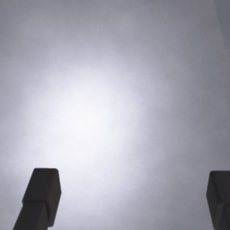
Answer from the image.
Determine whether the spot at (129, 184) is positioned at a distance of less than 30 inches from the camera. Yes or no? Yes
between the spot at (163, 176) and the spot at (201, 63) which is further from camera The spot at (163, 176)
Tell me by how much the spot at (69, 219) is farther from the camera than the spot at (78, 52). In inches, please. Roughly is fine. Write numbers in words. Five inches
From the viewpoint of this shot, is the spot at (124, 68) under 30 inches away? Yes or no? Yes
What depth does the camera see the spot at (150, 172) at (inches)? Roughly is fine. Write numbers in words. Fifteen inches
